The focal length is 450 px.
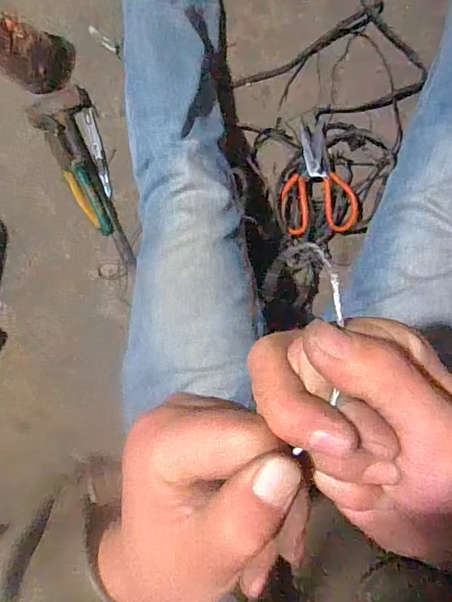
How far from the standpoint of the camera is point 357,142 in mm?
718

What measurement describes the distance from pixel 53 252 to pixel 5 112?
0.821 feet

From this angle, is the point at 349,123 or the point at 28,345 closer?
the point at 349,123

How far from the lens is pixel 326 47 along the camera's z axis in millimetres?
706

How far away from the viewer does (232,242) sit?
577 mm

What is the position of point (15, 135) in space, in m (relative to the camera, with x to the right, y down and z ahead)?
(-0.364, -0.289, 0.782)

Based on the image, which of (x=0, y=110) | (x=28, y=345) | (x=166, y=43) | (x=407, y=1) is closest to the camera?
(x=166, y=43)

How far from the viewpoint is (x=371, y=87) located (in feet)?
2.347

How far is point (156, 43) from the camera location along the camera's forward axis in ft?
1.980

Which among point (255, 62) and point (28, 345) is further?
point (28, 345)

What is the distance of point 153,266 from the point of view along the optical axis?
1.852 feet

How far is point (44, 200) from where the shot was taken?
31.62 inches

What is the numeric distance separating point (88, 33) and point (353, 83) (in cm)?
45.4

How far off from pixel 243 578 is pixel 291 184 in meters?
0.630

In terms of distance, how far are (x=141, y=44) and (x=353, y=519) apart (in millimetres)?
629

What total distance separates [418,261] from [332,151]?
0.981ft

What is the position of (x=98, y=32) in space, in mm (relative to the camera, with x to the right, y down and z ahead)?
(-216, -457, 753)

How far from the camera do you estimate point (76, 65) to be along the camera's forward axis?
76.6cm

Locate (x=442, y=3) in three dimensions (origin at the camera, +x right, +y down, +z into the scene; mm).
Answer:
(338, -466, 675)

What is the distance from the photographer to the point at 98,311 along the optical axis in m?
0.831

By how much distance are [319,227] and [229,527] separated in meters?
0.639

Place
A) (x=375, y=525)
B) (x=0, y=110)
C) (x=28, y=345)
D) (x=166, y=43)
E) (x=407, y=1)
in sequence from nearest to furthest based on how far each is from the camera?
(x=375, y=525) < (x=166, y=43) < (x=407, y=1) < (x=0, y=110) < (x=28, y=345)

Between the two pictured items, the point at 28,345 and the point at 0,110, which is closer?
the point at 0,110
